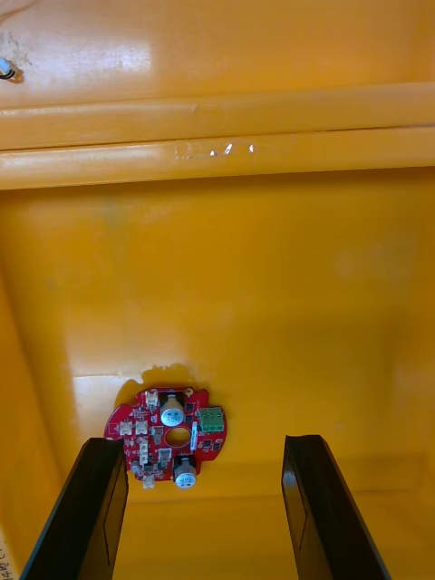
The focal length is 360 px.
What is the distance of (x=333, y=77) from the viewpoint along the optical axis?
18.7 cm

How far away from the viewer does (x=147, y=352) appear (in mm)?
248

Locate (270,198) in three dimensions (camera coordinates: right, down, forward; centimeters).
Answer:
(3.6, -4.8, 21.0)

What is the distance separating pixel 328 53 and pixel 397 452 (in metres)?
0.290

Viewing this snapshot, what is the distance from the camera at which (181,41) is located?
18.1 centimetres

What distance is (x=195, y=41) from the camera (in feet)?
0.594

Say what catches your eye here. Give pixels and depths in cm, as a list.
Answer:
- round red circuit board (167, 436): 26.6 cm

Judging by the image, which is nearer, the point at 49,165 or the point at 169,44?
the point at 49,165

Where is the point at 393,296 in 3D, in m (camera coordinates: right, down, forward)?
(0.122, 0.010, 0.233)

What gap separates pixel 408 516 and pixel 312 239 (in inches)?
9.80

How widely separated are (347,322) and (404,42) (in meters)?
0.162

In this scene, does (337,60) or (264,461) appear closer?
(337,60)

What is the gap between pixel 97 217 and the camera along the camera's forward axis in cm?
21.4

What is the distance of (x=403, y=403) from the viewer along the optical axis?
0.265 metres

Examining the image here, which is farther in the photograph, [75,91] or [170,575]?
[170,575]

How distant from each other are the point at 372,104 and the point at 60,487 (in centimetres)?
34.0

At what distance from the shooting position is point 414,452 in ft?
0.930

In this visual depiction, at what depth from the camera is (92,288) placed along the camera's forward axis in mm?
230
